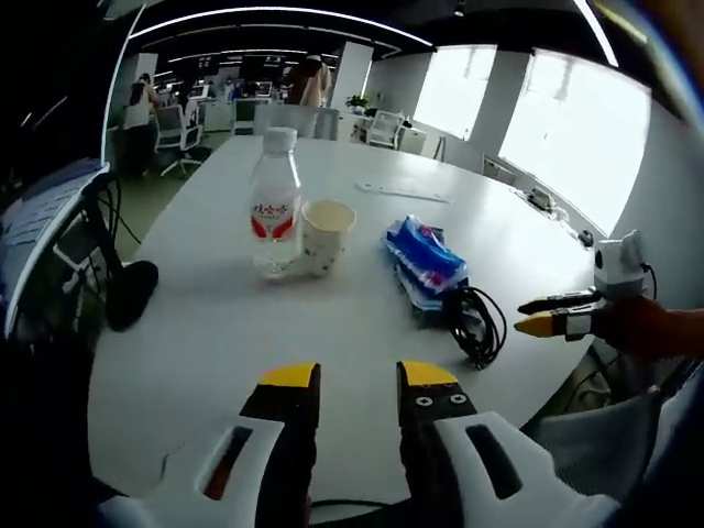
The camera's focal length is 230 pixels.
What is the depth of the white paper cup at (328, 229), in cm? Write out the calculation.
Real size ≈ 9.5 cm
Opposite edges: (328, 200), (328, 273)
Apparent size = 273 - 200 = 73 px
Distance from the camera = focal length * real size / apparent size = 230 * 9.5 / 73 = 29.9 cm
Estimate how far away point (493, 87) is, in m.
2.172
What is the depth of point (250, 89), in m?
2.308
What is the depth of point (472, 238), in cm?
50.7
